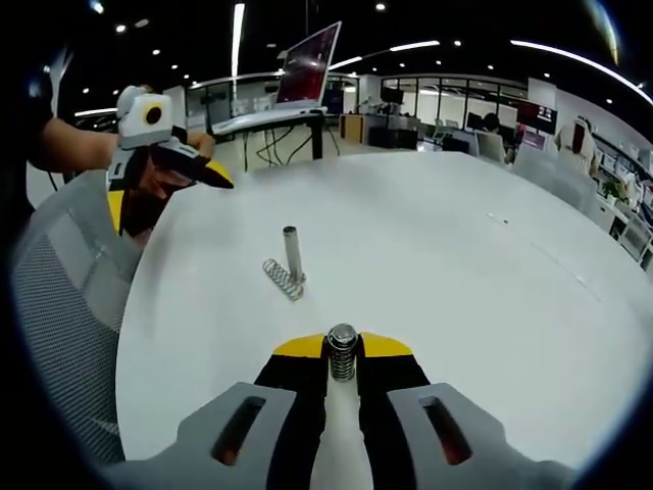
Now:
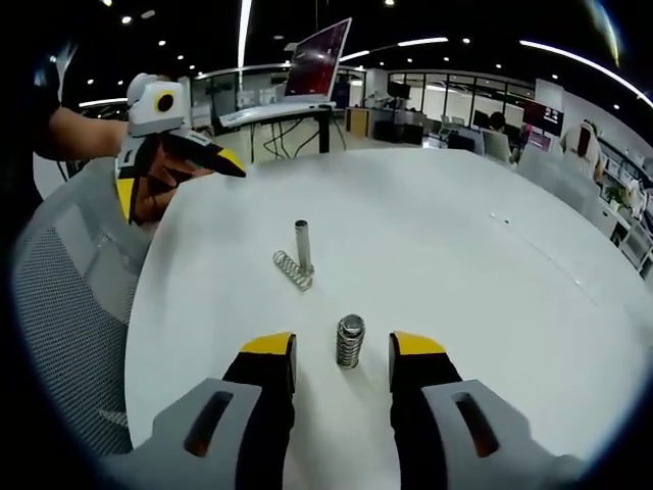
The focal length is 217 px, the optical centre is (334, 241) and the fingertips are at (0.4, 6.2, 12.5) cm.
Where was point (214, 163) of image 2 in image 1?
[202, 175]
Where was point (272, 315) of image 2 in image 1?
[265, 325]
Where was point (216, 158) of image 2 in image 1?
[204, 170]
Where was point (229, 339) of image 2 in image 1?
[223, 350]
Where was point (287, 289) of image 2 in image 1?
[278, 298]
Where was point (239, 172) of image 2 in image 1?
[226, 183]
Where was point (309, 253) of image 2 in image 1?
[300, 261]
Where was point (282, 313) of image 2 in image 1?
[273, 323]
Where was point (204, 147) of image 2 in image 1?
[192, 159]
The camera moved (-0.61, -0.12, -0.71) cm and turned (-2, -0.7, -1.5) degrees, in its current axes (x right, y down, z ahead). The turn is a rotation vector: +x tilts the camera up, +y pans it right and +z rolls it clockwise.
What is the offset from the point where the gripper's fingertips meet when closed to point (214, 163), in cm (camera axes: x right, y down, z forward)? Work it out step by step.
Same point in image 1: (202, 175)
Lens distortion: too large to triangulate
Estimated depth ≈ 22.1 cm
Right of the camera ≈ -14.4 cm
Down from the camera ≈ -9.3 cm
Offset = (right, down, depth) - fingertips = (-14.4, -9.3, 22.1) - (0.4, 6.2, 12.5) = (-14.8, -15.5, 9.6) cm
Between the fingers? no
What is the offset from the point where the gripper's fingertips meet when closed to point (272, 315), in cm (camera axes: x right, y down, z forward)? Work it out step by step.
Same point in image 1: (265, 325)
Lens distortion: small
Corrected for the turn = (265, 325) rotated by (2, 0.7, 1.5) degrees = (267, 314)
Disparity in x = 267 - 272 = -5 px, too small to triangulate
Estimated depth ≈ 17.7 cm
Right of the camera ≈ -5.4 cm
Down from the camera ≈ 6.5 cm
Offset = (right, down, depth) - fingertips = (-5.4, 6.5, 17.7) - (0.4, 6.2, 12.5) = (-5.8, 0.3, 5.2) cm
Between the fingers? no
